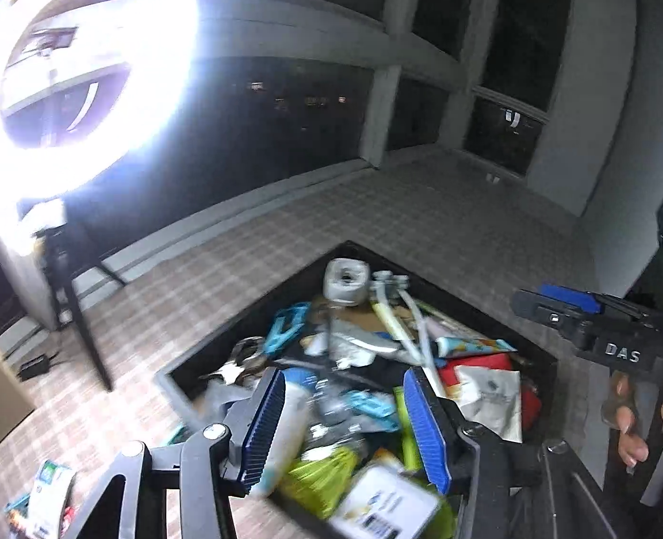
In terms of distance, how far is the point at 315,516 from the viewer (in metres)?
0.157

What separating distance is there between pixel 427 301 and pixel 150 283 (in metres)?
0.399

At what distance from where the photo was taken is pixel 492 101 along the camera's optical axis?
1.097m

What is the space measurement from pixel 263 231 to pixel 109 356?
1.060 ft

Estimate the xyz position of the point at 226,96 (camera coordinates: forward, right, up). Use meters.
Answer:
(0.412, -0.177, 0.292)

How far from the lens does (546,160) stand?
1.059 m

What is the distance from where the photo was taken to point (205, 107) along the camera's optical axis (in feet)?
1.288

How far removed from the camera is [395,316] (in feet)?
1.078

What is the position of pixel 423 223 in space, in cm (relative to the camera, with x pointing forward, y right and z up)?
(59.5, 19.3, 9.8)

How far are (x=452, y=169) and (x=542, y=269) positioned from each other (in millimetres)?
587

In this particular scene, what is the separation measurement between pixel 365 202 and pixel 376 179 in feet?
0.529

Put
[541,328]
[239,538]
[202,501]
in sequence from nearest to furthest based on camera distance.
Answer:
1. [202,501]
2. [239,538]
3. [541,328]

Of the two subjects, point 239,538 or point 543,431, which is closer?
point 239,538

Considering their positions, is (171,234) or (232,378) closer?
(232,378)

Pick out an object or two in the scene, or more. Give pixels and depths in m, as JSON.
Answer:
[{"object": "black container", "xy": [537, 355], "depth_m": 0.285}]

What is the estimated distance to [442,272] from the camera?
0.469m

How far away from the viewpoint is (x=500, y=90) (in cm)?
105.7

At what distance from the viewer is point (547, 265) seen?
55.4 cm
